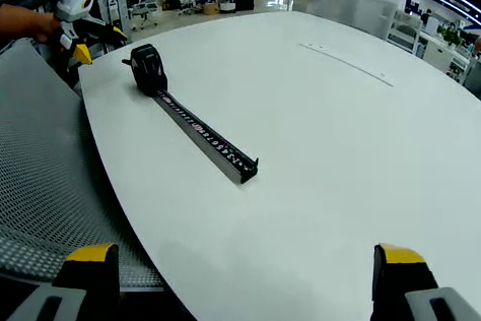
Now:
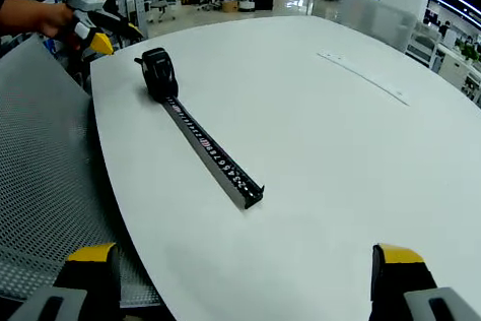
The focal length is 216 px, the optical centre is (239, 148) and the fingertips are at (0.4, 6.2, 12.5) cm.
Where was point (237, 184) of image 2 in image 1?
[231, 160]
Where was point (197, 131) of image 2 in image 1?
[188, 118]
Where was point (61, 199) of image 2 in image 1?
[57, 187]
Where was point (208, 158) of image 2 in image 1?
[202, 141]
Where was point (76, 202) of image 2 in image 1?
[73, 190]
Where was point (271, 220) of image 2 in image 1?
[268, 197]
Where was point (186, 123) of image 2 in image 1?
[177, 112]
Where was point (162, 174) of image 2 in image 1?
[157, 159]
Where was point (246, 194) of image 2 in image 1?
[241, 169]
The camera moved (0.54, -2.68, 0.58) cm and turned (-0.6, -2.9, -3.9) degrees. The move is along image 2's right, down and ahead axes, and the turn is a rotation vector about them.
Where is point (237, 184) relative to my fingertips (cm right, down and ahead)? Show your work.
Same point in image 1: (231, 160)
Lens distortion: small
Without the rotation = (231, 160) rotated by (0.6, 2.9, 3.9) degrees = (241, 158)
Parallax in y = 158 - 184 = -26 px
Pixels from centre = 158 - 148 = 10 px
Depth = (focal length * move down - pixels from centre * move ahead) / parallax = (216 * (-2.68) - 10 * 0.58) / (-26) = (-578.88 - 5.8) / (-26) = -584.68 / (-26) = 22.5 cm
Right of the camera = (x - centre x) * depth / focal length = (237 - 239) * 22.5 / 216 = -0.2 cm
Down from the camera = (y - centre y) * depth / focal length = (184 - 148) * 22.5 / 216 = 3.8 cm
From the fingertips = (right, down, depth) - fingertips = (-0.2, 3.8, 22.5) - (0.4, 6.2, 12.5) = (-0.6, -2.4, 10.0) cm
Would closing now pinch that exact spot? no
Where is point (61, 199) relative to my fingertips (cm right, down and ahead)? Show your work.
Same point in image 1: (57, 187)
Lens distortion: too large to triangulate
Estimated depth ≈ 15.5 cm
Right of the camera ≈ -17.7 cm
Down from the camera ≈ 5.1 cm
From the fingertips = (right, down, depth) - fingertips = (-17.7, 5.1, 15.5) - (0.4, 6.2, 12.5) = (-18.1, -1.1, 3.0) cm
Would closing now pinch that exact spot? no
